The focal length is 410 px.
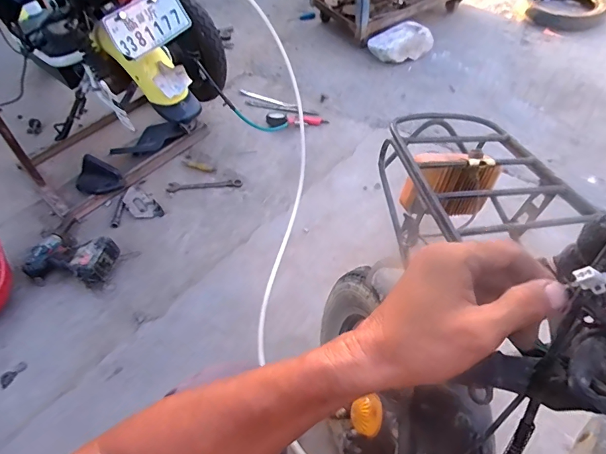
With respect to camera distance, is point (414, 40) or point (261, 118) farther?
point (414, 40)

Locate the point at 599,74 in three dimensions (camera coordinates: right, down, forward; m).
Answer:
(1.059, -0.549, 1.546)

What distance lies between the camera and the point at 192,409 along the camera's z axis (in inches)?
12.36

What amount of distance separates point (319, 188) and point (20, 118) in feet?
3.794

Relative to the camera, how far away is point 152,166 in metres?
1.373

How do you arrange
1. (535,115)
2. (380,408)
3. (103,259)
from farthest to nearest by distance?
(535,115) → (103,259) → (380,408)

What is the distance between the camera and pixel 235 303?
999 millimetres

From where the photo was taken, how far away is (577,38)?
1.831m

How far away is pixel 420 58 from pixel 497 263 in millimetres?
1757

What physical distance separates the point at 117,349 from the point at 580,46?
81.74 inches

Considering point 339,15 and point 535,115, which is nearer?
point 535,115

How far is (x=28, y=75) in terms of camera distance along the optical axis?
131.6 centimetres

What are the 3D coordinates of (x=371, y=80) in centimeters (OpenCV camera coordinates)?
(27.9, -60.9, 172.1)

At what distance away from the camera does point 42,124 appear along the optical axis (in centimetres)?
150.4

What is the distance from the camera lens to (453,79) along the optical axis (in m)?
1.718

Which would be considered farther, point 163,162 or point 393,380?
point 163,162

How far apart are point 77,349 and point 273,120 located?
0.982 meters

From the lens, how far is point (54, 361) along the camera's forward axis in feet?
3.134

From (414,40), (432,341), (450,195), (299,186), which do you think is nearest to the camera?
(432,341)

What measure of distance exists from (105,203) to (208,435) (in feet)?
3.736

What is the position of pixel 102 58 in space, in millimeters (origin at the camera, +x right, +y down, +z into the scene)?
(-571, -480, 1128)

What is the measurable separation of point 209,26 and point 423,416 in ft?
4.062

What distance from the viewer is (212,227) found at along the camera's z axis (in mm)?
1211
